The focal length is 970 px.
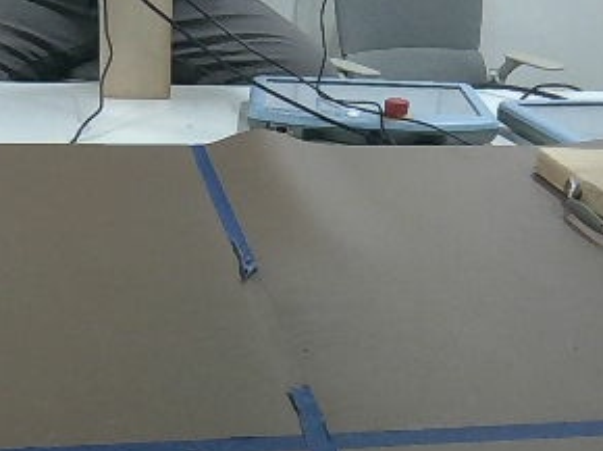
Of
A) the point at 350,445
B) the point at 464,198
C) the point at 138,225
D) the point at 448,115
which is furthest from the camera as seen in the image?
the point at 448,115

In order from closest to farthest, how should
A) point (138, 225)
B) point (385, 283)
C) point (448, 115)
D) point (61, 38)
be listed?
point (385, 283), point (138, 225), point (448, 115), point (61, 38)

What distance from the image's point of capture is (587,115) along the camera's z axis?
4.051 ft

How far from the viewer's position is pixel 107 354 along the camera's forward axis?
16.04 inches

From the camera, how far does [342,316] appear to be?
46.1cm

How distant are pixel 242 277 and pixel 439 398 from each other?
0.139 m

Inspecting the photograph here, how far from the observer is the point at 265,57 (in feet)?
4.927

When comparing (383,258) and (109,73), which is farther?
(109,73)

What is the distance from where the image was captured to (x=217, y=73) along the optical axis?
1.505m

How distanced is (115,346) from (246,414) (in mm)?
77

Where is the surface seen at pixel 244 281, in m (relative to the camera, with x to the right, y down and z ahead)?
(-0.029, 0.029, 0.490)

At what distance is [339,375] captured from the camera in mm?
405

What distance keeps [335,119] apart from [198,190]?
0.525m

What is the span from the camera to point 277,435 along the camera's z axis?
358 millimetres

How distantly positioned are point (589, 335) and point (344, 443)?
0.161 m

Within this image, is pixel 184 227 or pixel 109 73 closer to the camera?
pixel 184 227

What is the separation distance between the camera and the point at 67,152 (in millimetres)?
686

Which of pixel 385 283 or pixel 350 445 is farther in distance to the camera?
pixel 385 283

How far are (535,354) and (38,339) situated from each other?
221mm

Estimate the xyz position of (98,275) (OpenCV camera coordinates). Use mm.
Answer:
(-103, 25, 485)

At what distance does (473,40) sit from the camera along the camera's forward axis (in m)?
2.582

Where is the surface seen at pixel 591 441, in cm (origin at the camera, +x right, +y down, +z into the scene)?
(11.0, 8.3, 37.1)

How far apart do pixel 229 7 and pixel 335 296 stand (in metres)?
1.160
